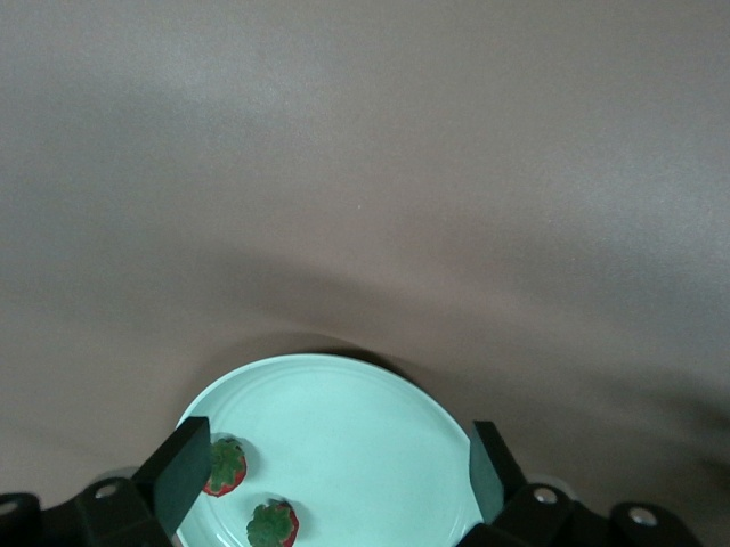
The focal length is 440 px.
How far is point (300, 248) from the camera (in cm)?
25.5
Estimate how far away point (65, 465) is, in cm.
31.5
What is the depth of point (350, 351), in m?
0.27
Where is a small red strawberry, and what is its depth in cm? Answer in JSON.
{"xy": [272, 527], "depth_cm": 27.3}
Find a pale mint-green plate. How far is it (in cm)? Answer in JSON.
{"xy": [346, 441], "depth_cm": 27.4}
